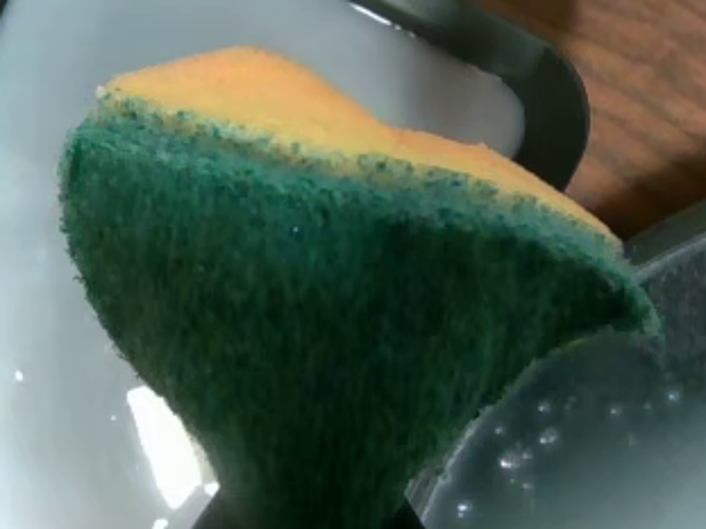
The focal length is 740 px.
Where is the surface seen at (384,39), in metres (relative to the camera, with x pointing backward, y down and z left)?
(-0.232, -0.071, -0.010)

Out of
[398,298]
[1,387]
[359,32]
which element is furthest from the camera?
[1,387]

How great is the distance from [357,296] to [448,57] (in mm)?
184

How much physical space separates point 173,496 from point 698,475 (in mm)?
179

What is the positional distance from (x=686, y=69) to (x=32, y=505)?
26.6 cm

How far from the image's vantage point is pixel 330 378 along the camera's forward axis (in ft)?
0.22

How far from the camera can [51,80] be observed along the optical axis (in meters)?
0.23

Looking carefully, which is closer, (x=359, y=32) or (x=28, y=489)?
(x=359, y=32)

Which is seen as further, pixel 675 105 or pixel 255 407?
pixel 675 105

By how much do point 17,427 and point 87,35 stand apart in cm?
13.8

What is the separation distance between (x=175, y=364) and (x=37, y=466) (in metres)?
0.22

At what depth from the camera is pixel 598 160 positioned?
0.793ft

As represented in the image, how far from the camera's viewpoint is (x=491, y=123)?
0.775 feet

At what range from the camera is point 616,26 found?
23.5 centimetres

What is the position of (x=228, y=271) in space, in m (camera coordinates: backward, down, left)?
(-0.064, 0.001, 0.011)

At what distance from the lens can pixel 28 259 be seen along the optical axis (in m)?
0.24

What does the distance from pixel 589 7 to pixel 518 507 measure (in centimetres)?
16.6

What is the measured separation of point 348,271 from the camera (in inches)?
2.49

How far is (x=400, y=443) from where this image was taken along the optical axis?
0.07 meters

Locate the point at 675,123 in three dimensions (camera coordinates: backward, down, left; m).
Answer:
(-0.240, -0.045, -0.102)

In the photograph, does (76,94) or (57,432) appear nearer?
(76,94)

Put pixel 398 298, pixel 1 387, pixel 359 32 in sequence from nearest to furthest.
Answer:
pixel 398 298 < pixel 359 32 < pixel 1 387

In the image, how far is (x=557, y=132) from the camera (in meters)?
0.21
